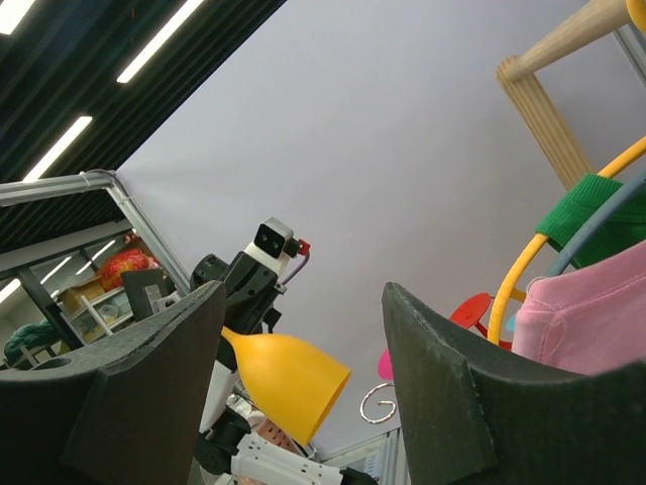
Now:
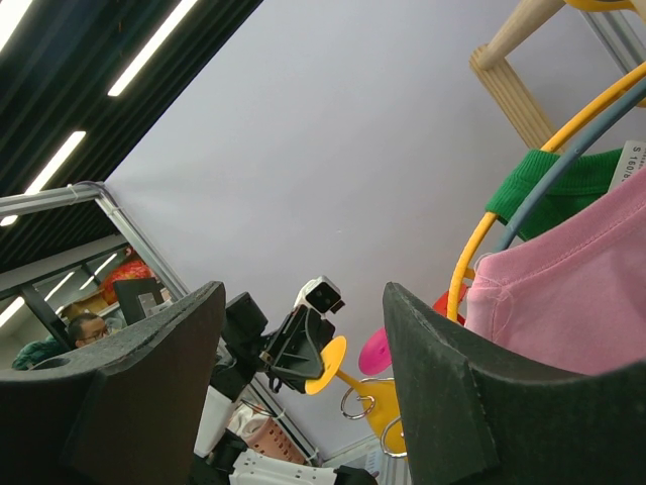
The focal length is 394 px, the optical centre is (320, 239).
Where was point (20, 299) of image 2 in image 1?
[16, 281]
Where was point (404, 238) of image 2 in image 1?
[416, 245]
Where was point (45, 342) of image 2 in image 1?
[40, 325]
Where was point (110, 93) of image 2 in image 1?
[119, 80]
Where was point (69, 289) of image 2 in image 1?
[65, 273]
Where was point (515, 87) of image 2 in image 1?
[540, 101]
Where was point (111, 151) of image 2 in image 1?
[116, 137]
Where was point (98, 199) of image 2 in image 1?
[109, 188]
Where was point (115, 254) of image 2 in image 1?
[114, 240]
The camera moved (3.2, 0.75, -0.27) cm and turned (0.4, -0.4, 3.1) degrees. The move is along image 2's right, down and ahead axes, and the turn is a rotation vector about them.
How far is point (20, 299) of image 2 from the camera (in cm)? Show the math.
Match in image 1: (16, 281)
Lens distortion: small
Corrected for the turn = (16, 281) rotated by (-0.4, 0.4, -3.1) degrees = (23, 300)
Parallax in x = 23 - 20 = 3 px, too small to triangulate
Depth by eye ~ 405.6 cm
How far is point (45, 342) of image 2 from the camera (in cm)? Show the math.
Match in image 1: (40, 325)
Lens distortion: small
Corrected for the turn = (40, 325) rotated by (-0.4, 0.4, -3.1) degrees = (49, 342)
Parallax in x = 49 - 45 = 4 px, too small to triangulate
Depth by eye ~ 406.5 cm
